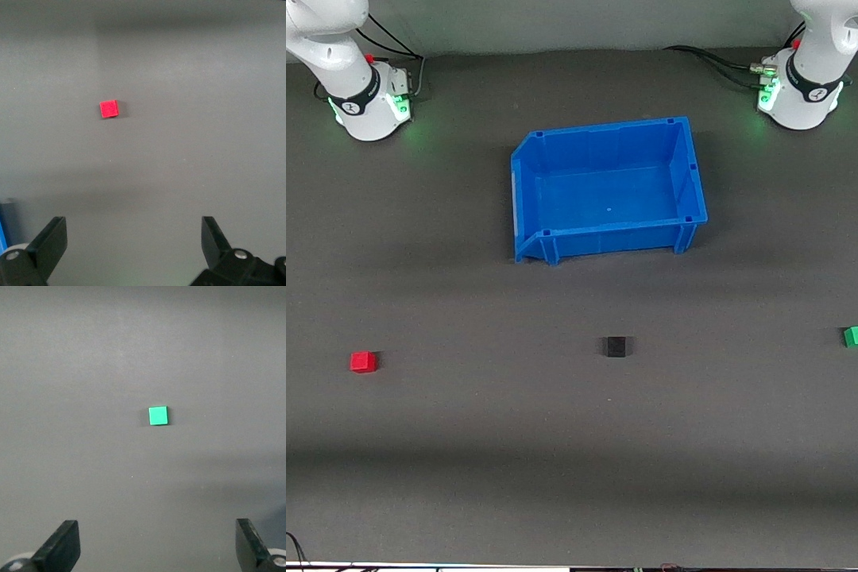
In this photo, of the spot at pixel (x=88, y=568) and the spot at pixel (x=249, y=442), the one closer to the camera is the spot at pixel (x=249, y=442).
The distance of the spot at pixel (x=238, y=394) from the spot at pixel (x=88, y=568) is about 54.2 centimeters.
The spot at pixel (x=170, y=554) has a depth from the camera of 62.7 centimeters.
The distance between the lens and the spot at pixel (x=68, y=447) is 62.2 centimeters.
The camera sees the spot at pixel (x=16, y=555) at a depth of 68.0 centimeters.
The spot at pixel (x=249, y=442) and the spot at pixel (x=30, y=359) sit about 50.5 centimeters from each other.
